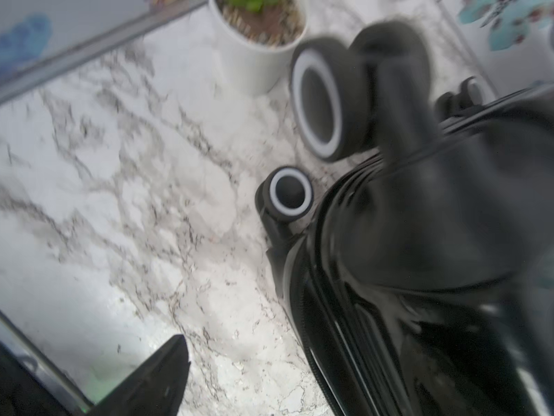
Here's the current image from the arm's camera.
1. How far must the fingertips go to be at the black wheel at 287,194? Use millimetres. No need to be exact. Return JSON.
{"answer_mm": 143}
